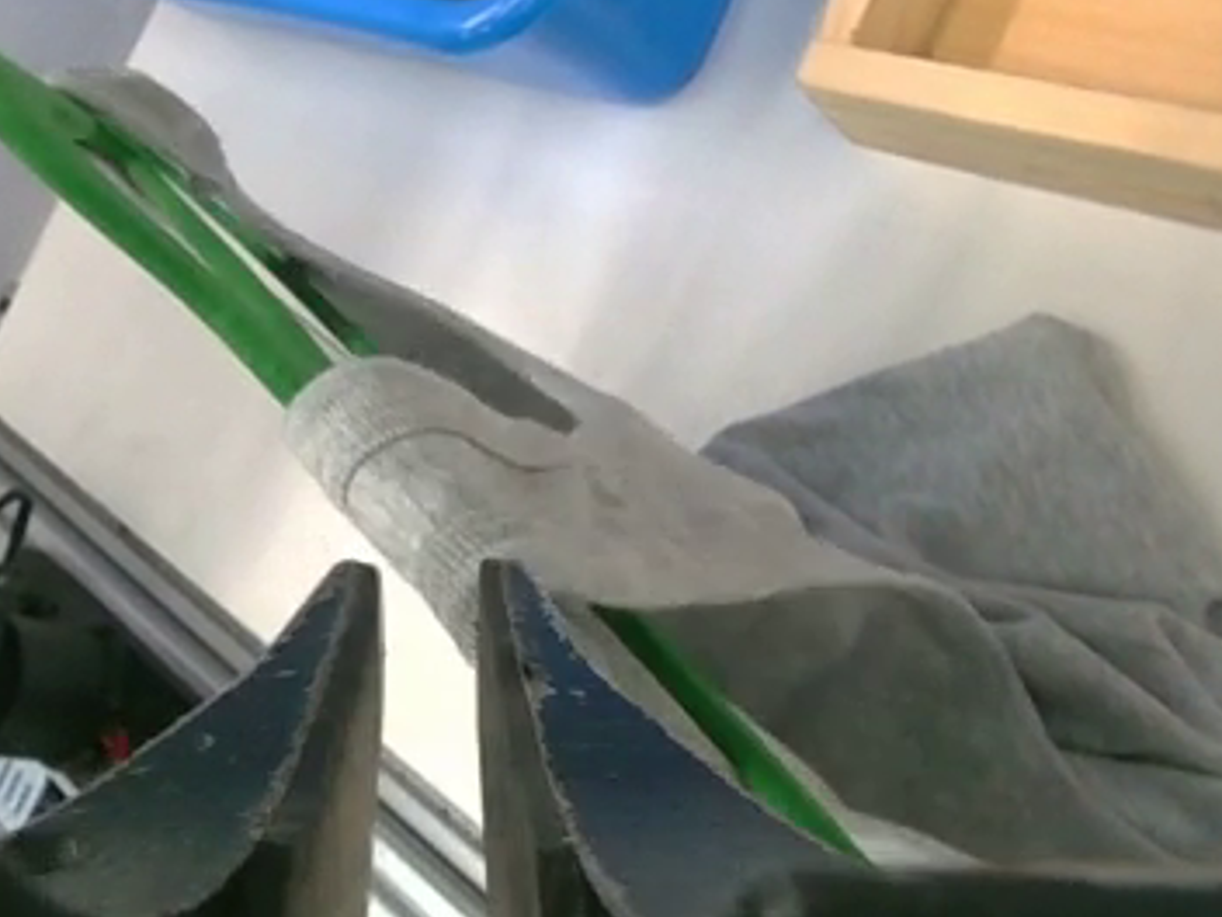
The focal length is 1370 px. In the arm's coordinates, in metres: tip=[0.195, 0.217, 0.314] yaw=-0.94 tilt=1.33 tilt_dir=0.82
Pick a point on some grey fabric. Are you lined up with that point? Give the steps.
Grey fabric: pixel (1029, 564)
Going straight down, the gripper lands at: (1103, 807)
Offset right in the image: about -0.003 m
Offset up in the image: about 0.063 m
Image right, in the arm's axes = (cos(yaw), sin(yaw)) = (cos(-0.94), sin(-0.94)) = (0.590, -0.808)
Image up, in the arm's axes = (-sin(yaw), cos(yaw)) = (0.808, 0.590)
Move = offset right * image right + offset up * image up = -0.003 * (0.590, -0.808) + 0.063 * (0.808, 0.590) = (0.049, 0.040) m
Goal = tip + move = (0.195, 0.217) + (0.049, 0.040) = (0.244, 0.257) m
Distance to move = sqrt(0.049^2 + 0.040^2) = 0.063 m
Lined up (within 0.02 m)? 0.063 >= 0.02, so no
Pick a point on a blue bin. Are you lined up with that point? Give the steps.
Blue bin: pixel (612, 15)
Going straight down, the gripper lands at: (1103, 807)
Offset right in the image: about -0.097 m
Offset up in the image: about 0.263 m
Image right, in the arm's axes = (cos(yaw), sin(yaw)) = (cos(-0.94), sin(-0.94)) = (0.590, -0.808)
Image up, in the arm's axes = (-sin(yaw), cos(yaw)) = (0.808, 0.590)
Move = offset right * image right + offset up * image up = -0.097 * (0.590, -0.808) + 0.263 * (0.808, 0.590) = (0.155, 0.234) m
Goal = tip + move = (0.195, 0.217) + (0.155, 0.234) = (0.350, 0.451) m
Distance to move = sqrt(0.155^2 + 0.234^2) = 0.281 m
Lined up (within 0.02 m)? 0.281 >= 0.02, so no
